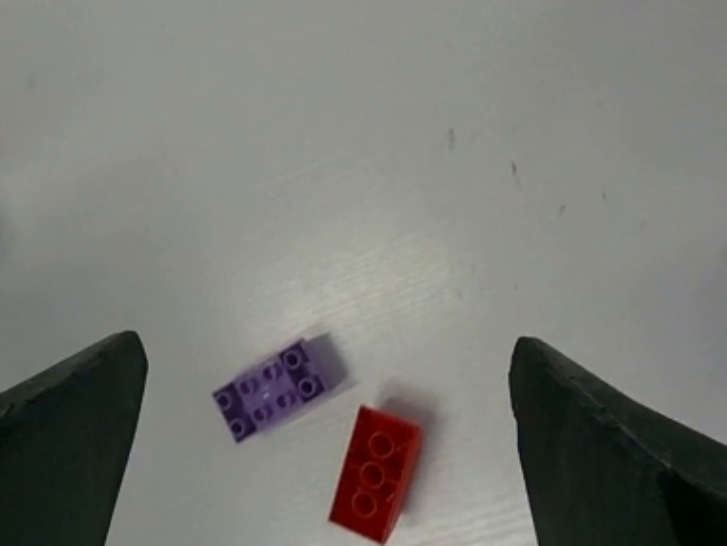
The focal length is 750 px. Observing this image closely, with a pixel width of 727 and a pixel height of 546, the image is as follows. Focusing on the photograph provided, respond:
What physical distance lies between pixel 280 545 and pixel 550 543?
1.051 ft

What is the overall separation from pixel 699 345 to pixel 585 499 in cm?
26.5

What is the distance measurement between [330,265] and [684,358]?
0.179m

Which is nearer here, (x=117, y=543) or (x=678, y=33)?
(x=678, y=33)

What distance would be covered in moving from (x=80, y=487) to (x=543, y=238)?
283 mm

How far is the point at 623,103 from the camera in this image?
0.348m

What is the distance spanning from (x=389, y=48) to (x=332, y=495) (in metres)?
0.239

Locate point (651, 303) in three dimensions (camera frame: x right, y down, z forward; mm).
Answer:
(133, 14, 346)

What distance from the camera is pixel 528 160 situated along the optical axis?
36.3 centimetres

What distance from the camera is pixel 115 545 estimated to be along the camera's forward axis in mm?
453

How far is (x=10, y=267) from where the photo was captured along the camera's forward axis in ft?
1.562

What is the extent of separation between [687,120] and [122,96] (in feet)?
1.023

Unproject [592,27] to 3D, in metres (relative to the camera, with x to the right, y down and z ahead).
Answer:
(0.108, -0.116, 0.351)

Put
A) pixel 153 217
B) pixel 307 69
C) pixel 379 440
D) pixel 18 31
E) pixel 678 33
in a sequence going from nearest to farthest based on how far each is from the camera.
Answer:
pixel 678 33 < pixel 379 440 < pixel 307 69 < pixel 153 217 < pixel 18 31

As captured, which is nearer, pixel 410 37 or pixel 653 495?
pixel 653 495

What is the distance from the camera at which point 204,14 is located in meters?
0.422

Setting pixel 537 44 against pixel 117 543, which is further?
pixel 117 543

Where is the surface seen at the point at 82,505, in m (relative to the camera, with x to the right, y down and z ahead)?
(-0.045, 0.037, 0.118)

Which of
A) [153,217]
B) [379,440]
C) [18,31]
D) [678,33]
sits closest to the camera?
[678,33]

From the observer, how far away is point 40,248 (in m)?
0.467

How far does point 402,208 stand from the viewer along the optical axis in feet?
1.265

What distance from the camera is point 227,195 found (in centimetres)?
42.0

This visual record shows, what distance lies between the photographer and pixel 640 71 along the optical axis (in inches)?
13.57
